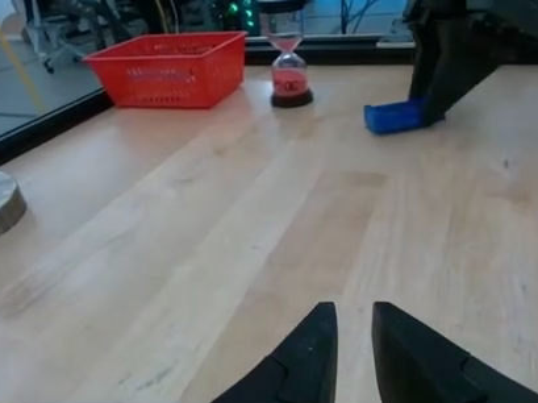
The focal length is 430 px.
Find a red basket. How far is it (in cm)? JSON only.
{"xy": [178, 71], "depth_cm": 43.7}
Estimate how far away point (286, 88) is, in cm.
43.1
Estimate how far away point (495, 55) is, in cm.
31.3
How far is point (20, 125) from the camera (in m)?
0.41
